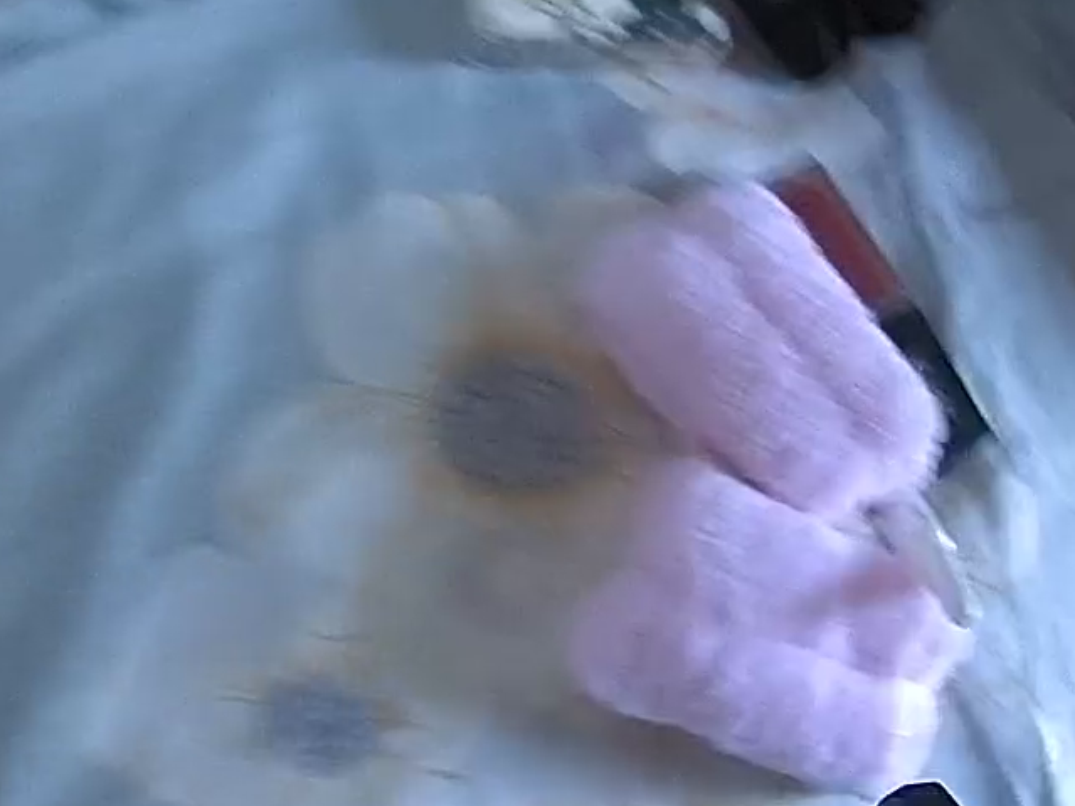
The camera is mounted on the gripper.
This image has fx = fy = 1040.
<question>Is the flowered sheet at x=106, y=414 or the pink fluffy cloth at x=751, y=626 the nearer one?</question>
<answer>The pink fluffy cloth</answer>
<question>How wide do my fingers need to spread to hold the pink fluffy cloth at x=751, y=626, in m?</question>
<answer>0.052m</answer>
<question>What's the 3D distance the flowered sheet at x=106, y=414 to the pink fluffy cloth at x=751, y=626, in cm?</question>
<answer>15.5cm</answer>
